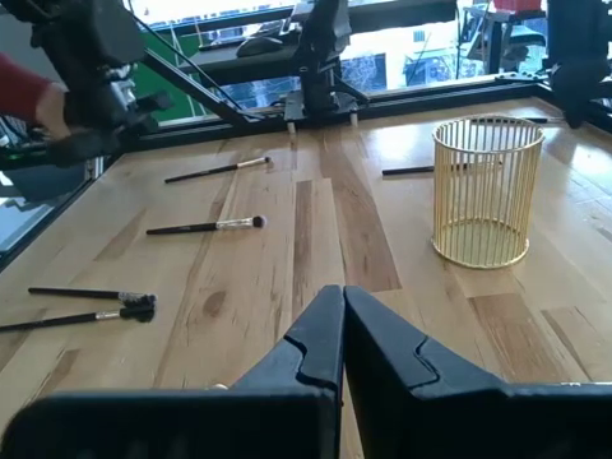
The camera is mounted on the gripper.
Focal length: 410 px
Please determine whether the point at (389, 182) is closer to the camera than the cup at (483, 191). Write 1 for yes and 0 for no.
0
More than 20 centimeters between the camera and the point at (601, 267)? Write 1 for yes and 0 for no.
1
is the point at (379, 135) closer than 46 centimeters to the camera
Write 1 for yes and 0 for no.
0
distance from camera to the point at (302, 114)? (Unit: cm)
~70.5 centimeters
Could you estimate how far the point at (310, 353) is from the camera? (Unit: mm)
~68 millimeters
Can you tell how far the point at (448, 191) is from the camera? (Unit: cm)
~31.9 centimeters
